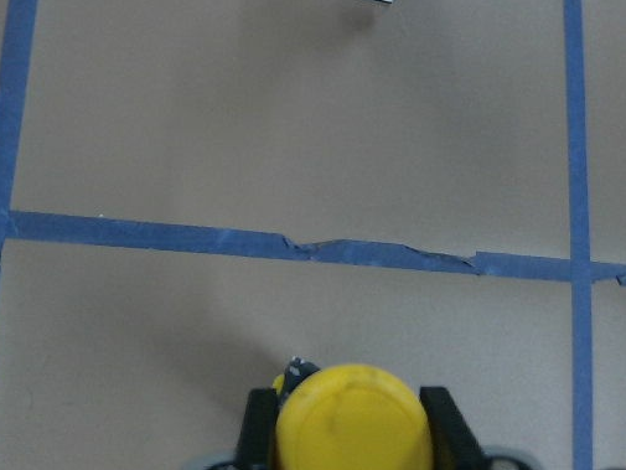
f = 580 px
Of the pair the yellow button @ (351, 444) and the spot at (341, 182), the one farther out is the spot at (341, 182).
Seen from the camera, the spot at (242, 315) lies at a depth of 21.7 cm.
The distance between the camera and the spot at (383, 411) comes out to 14.2 cm.
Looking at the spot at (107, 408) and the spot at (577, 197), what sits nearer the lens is the spot at (107, 408).
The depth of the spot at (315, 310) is 22.4 cm.
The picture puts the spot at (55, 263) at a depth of 20.3 cm.
